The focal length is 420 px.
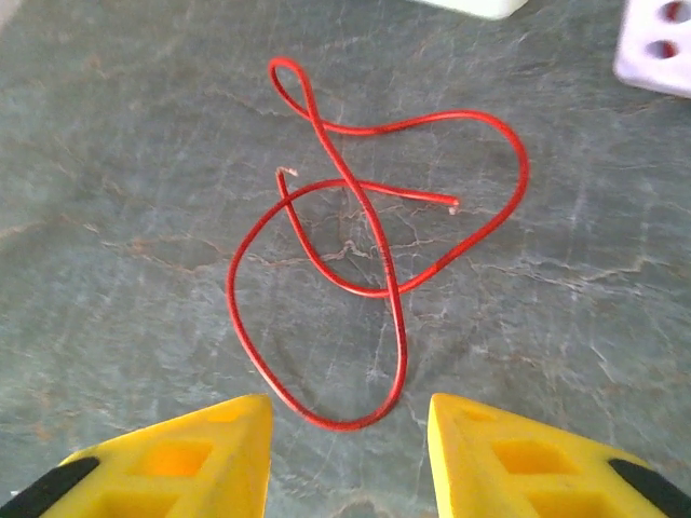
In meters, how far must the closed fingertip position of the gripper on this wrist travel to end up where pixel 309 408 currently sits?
0.073

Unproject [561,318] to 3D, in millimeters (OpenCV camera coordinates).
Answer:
(71, 21, 140)

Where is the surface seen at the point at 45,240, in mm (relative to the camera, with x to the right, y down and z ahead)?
(-186, -9, 256)

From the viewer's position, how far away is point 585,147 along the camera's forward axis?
0.157m

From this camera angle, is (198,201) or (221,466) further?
(198,201)

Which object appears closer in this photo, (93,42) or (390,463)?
(390,463)

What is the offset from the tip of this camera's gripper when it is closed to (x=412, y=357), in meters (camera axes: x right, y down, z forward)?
(0.023, 0.002, 0.060)

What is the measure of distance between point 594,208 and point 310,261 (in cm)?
11.1

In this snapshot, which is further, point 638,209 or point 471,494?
point 638,209

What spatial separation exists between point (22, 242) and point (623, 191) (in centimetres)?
32.6

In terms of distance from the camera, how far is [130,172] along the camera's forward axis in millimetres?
249

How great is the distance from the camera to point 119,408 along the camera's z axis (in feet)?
0.632

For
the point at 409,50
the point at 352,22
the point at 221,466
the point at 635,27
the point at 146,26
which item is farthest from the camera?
the point at 146,26

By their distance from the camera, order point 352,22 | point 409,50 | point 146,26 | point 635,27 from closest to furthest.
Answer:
point 635,27 < point 409,50 < point 352,22 < point 146,26

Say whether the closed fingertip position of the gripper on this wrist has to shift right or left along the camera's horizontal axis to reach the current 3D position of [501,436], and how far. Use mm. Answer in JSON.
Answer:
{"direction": "right", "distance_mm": 25}

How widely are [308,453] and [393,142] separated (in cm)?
13.3

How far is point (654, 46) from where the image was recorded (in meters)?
0.136

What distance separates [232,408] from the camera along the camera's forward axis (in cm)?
8.2

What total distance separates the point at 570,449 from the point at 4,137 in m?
0.408

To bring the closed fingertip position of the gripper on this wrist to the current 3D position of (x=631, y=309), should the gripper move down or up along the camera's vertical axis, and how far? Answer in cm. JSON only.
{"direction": "up", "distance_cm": 1.8}

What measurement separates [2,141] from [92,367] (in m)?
0.225

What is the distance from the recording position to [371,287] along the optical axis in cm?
16.9

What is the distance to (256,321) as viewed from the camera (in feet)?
0.599

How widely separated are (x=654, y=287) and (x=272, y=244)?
5.77 inches

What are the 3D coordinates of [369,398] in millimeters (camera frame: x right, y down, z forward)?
(7, 52, 154)

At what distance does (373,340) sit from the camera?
16.1cm

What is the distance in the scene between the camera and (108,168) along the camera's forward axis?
25.9 cm
